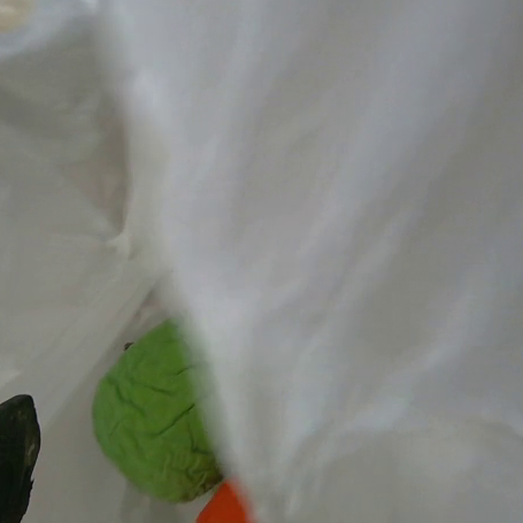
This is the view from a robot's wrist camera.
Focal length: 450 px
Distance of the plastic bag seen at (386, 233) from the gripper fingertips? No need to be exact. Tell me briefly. 14 centimeters from the fingertips.
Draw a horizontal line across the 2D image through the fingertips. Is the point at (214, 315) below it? No.
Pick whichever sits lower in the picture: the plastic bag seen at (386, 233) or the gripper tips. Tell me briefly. In the picture, the gripper tips appear lower than the plastic bag seen at (386, 233).
